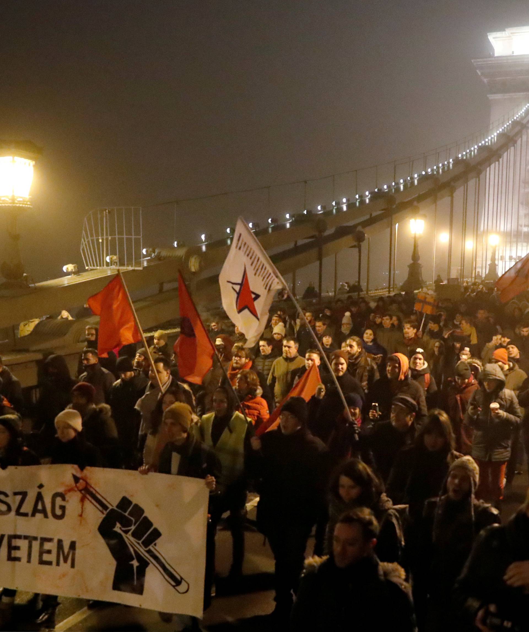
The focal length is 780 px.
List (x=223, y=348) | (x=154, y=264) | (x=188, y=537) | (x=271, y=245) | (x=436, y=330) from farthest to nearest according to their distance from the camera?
(x=271, y=245) > (x=154, y=264) > (x=436, y=330) > (x=223, y=348) > (x=188, y=537)

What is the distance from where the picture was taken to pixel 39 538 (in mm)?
4562

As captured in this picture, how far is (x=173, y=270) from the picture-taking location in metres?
16.8

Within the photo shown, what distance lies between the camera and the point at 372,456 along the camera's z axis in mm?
5289

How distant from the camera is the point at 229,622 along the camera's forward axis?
15.6ft

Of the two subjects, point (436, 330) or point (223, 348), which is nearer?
point (223, 348)

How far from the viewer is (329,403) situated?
256 inches

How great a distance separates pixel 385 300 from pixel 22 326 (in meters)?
11.0

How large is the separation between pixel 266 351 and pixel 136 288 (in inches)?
293

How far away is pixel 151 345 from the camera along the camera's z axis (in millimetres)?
11953

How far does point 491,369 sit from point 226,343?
11.5ft

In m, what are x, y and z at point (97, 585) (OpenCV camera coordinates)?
(-0.96, 1.55, 4.45)

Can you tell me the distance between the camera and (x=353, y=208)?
32000 mm

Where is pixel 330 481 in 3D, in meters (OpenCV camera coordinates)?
(0.35, 0.89, 4.17)

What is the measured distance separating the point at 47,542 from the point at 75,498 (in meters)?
0.31

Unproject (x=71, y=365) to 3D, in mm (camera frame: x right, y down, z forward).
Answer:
(-2835, 730, 11422)

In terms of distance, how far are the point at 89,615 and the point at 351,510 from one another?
243 cm

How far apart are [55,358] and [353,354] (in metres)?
3.11

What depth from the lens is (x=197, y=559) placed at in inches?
172

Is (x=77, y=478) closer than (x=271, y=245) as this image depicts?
Yes

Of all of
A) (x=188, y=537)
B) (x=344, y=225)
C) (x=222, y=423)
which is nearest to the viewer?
(x=188, y=537)

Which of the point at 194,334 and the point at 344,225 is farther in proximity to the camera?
the point at 344,225

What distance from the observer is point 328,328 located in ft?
44.4
